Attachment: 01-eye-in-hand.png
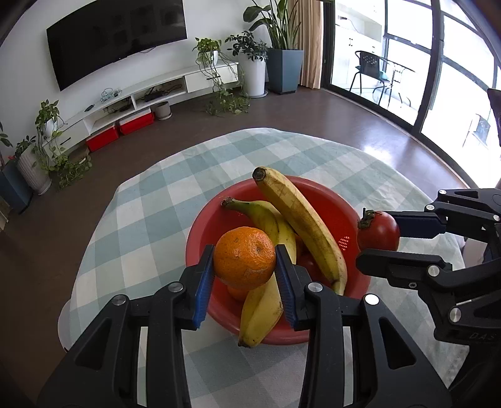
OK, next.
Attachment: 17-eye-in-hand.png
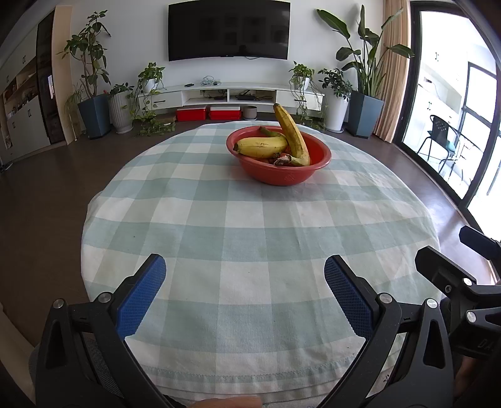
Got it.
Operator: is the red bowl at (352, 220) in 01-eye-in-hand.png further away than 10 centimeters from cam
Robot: Yes
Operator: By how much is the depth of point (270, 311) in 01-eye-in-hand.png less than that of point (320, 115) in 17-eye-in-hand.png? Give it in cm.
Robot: 183.4 centimeters
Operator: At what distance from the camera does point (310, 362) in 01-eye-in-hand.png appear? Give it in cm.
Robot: 4.4 centimeters
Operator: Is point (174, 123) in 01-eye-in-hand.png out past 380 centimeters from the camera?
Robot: No
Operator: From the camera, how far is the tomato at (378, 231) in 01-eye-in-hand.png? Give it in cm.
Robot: 9.1 centimeters
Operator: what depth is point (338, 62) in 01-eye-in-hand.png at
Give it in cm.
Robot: 185.7 centimeters
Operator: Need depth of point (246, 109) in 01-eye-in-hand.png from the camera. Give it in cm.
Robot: 162.5 centimeters
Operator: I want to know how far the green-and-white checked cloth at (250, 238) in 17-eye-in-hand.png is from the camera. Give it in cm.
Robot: 24.6 centimeters
